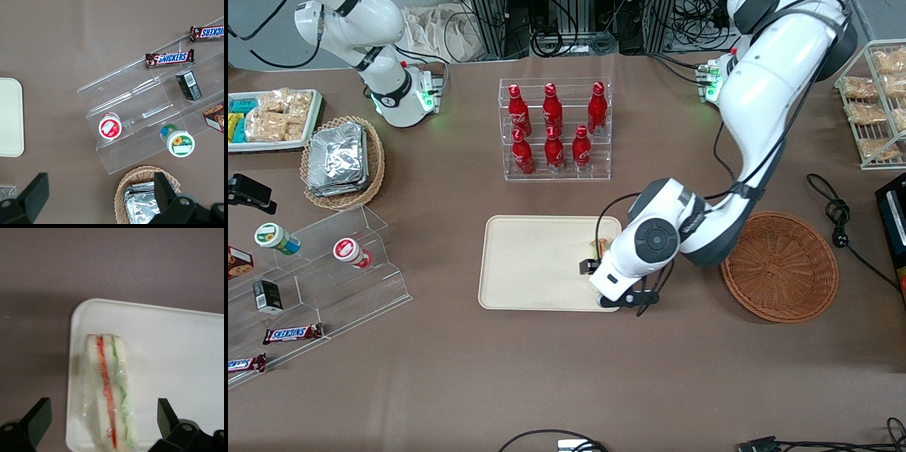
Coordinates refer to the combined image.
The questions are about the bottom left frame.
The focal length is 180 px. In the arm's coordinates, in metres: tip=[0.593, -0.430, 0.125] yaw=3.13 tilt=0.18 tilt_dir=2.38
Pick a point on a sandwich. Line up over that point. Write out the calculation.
Sandwich: at (109, 392)
Going straight down, the gripper lands at: (101, 365)
Offset right in the picture ≈ 0.006 m
Offset up in the picture ≈ -0.025 m
Picture right, in the arm's axes = (cos(yaw), sin(yaw)) = (cos(3.13), sin(3.13)) = (-1.000, 0.012)
Picture up, in the arm's axes = (-sin(yaw), cos(yaw)) = (-0.012, -1.000)
Move = offset right × picture right + offset up × picture up = 0.006 × (-1.000, 0.012) + (-0.025) × (-0.012, -1.000) = (-0.006, 0.025) m
Goal = tip + move = (0.593, -0.430) + (-0.006, 0.025) = (0.587, -0.405) m
Length of the move = √((-0.006)² + 0.025²) = 0.026 m
Lined up before the move (within 0.02 m)? 0.026 ≥ 0.02, so no
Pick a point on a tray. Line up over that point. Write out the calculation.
Tray: at (192, 367)
Going straight down, the gripper lands at: (101, 365)
Offset right in the picture ≈ 0.152 m
Offset up in the picture ≈ -0.031 m
Picture right, in the arm's axes = (cos(yaw), sin(yaw)) = (cos(3.13), sin(3.13)) = (-1.000, 0.012)
Picture up, in the arm's axes = (-sin(yaw), cos(yaw)) = (-0.012, -1.000)
Move = offset right × picture right + offset up × picture up = 0.152 × (-1.000, 0.012) + (-0.031) × (-0.012, -1.000) = (-0.152, 0.033) m
Goal = tip + move = (0.593, -0.430) + (-0.152, 0.033) = (0.441, -0.397) m
Length of the move = √((-0.152)² + 0.033²) = 0.156 m
Lined up before the move (within 0.02 m)? 0.156 ≥ 0.02, so no
